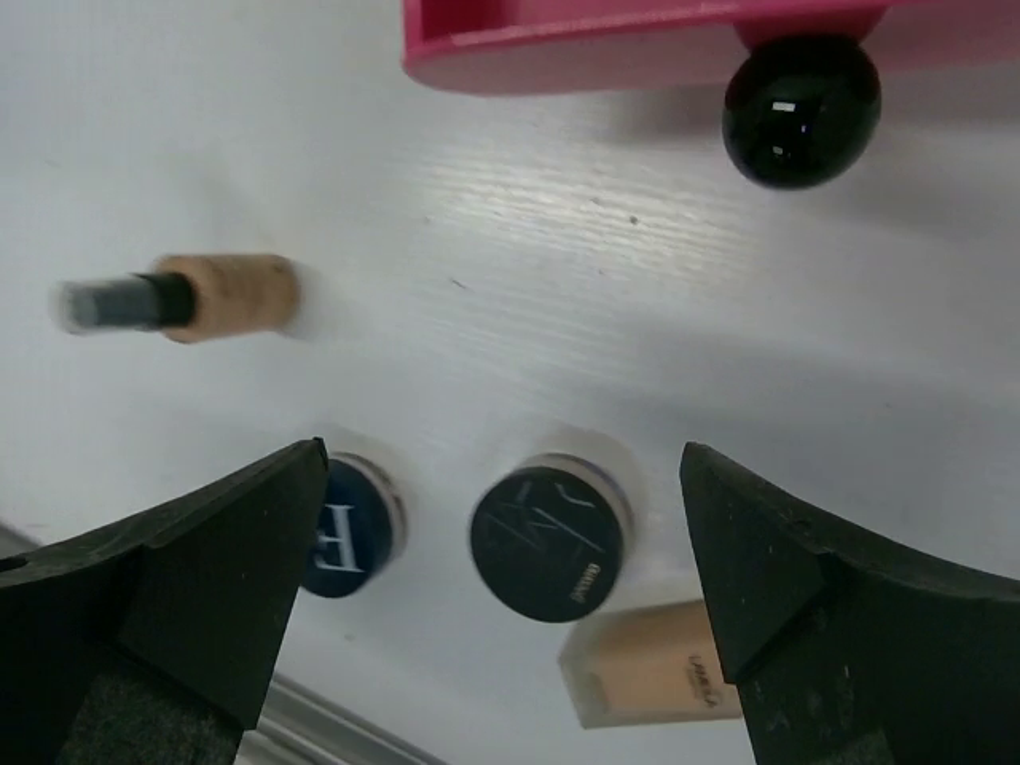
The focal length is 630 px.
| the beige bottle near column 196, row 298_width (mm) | 34 |
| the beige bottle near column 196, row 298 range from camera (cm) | 24.4 |
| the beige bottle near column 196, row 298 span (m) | 0.095 |
